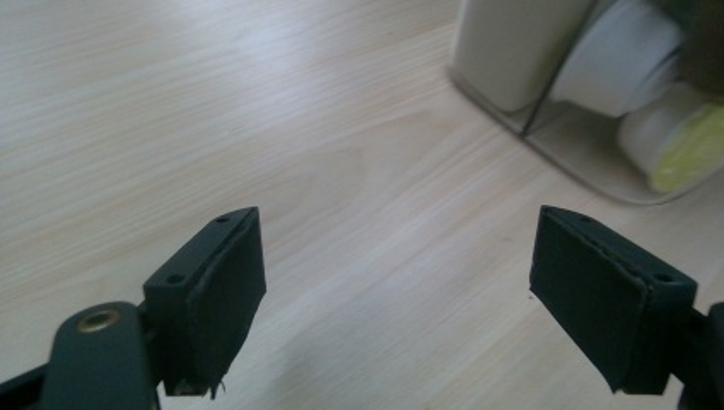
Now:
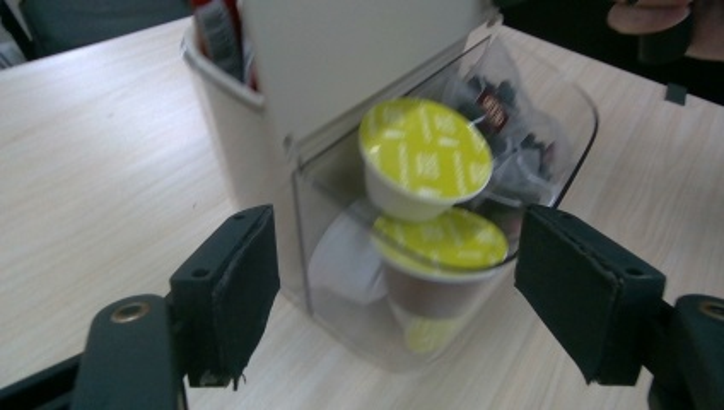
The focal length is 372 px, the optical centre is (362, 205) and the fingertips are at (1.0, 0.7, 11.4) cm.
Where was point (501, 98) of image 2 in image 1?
out of view
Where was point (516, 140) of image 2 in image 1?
out of view
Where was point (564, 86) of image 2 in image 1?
out of view
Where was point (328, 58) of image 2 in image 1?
out of view
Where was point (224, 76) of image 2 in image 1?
out of view
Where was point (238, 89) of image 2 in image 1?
out of view
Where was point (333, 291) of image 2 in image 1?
[577, 103]
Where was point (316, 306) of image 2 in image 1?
[535, 129]
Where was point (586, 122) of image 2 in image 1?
out of view
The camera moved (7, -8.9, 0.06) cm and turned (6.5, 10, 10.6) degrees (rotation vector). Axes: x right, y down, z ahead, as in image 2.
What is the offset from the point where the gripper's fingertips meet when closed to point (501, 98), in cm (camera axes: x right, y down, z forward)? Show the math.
In image 1: out of view, so can't triangulate
Estimated depth ≈ 20.9 cm
Right of the camera = (x - centre x) · depth / focal length = (501 - 362) · 20.9 / 372 = 7.8 cm
Down from the camera = (y - centre y) · depth / focal length = (98 - 205) · 20.9 / 372 = -6.0 cm
Offset = (right, down, depth) - fingertips = (7.8, -6.0, 20.9) - (1.0, 0.7, 11.4) = (6.8, -6.7, 9.5) cm
If I closed now, would that point be between the fingertips? no
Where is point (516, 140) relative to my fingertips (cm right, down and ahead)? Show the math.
In image 1: out of view, so can't triangulate
Estimated depth ≈ 19.4 cm
Right of the camera = (x - centre x) · depth / focal length = (516 - 362) · 19.4 / 372 = 8.0 cm
Down from the camera = (y - centre y) · depth / focal length = (140 - 205) · 19.4 / 372 = -3.4 cm
Offset = (right, down, depth) - fingertips = (8.0, -3.4, 19.4) - (1.0, 0.7, 11.4) = (7.0, -4.1, 8.0) cm
If I closed now, would that point be between the fingertips? no
